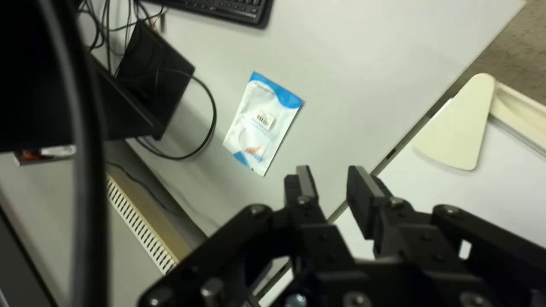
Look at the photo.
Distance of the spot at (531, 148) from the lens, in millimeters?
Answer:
366
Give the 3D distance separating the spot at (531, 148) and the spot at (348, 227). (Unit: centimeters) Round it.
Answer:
25
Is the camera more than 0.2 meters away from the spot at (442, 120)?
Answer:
yes
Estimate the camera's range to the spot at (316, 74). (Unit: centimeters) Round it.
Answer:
63
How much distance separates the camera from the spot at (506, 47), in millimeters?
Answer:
1110
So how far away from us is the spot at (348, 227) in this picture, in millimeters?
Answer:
488
